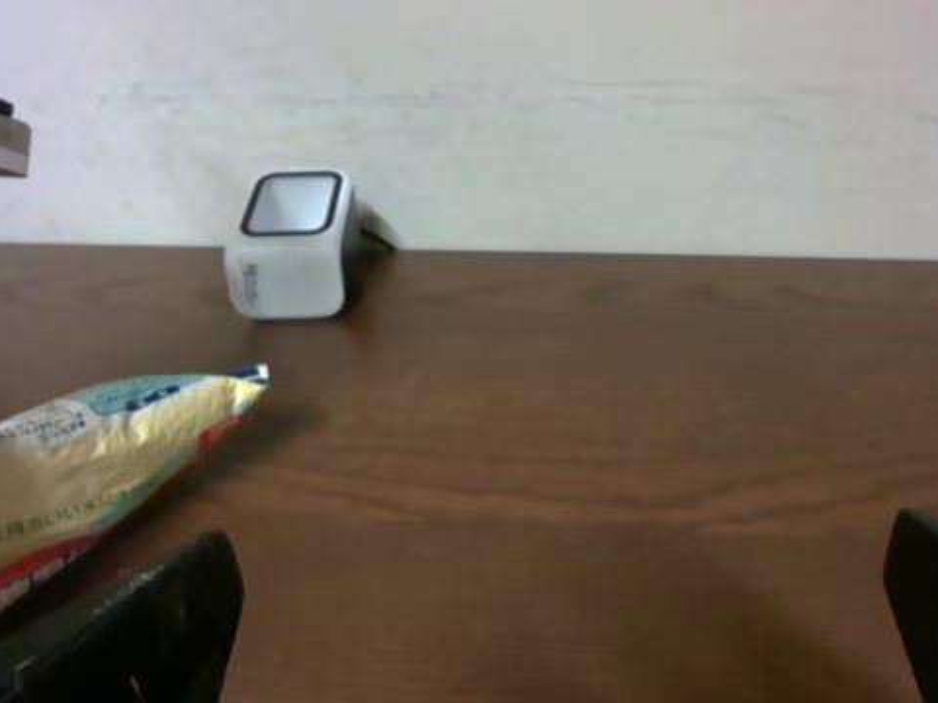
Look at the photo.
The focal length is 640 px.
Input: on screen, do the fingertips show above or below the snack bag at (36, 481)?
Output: below
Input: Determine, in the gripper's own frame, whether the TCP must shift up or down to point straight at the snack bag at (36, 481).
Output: down
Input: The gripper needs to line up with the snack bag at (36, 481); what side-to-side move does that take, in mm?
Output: left 203 mm
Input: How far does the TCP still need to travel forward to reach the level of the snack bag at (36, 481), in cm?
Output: 13.0 cm
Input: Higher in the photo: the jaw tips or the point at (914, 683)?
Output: the jaw tips
